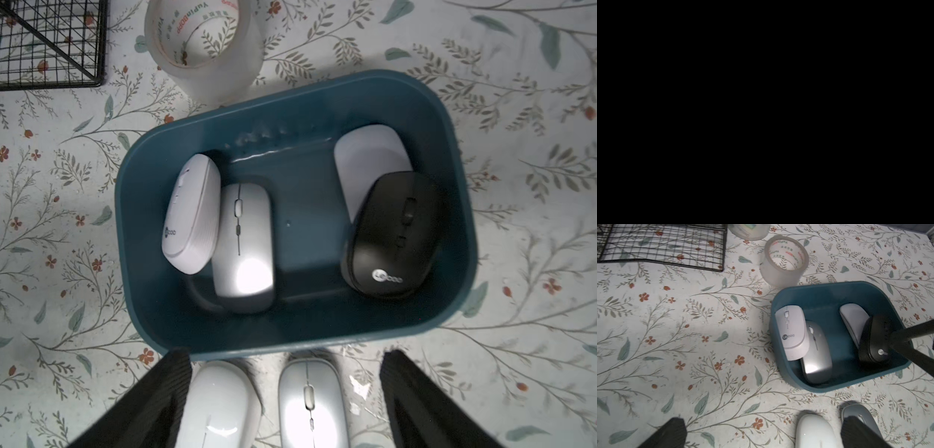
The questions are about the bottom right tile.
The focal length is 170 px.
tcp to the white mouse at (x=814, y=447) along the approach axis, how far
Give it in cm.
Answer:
7.4 centimetres
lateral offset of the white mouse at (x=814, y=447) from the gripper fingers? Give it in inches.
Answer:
2.9 inches to the right
